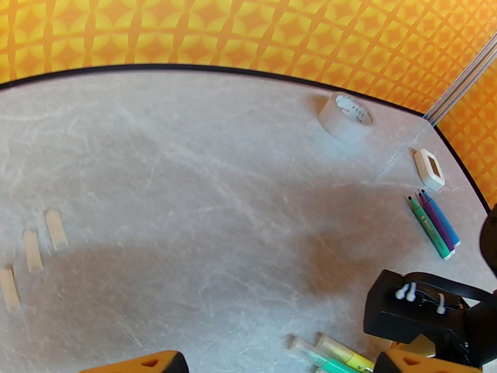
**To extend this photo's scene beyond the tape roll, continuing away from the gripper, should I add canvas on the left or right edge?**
right

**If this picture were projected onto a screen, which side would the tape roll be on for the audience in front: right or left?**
right

